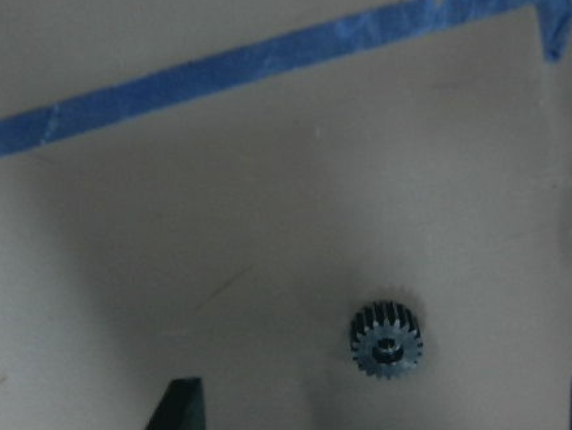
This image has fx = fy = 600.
[request] Which way should you move, and how far in each direction, so you point directly at the small dark bearing gear at 387,335? Give it in centimetres. Digits only. Count left and down as positive.
[reply] -0.2, -0.6
[request] What's the forward offset of the small dark bearing gear at 387,335 from the fingertips along the tool axis? Give it in centimetres. Digits only.
[reply] 2.1
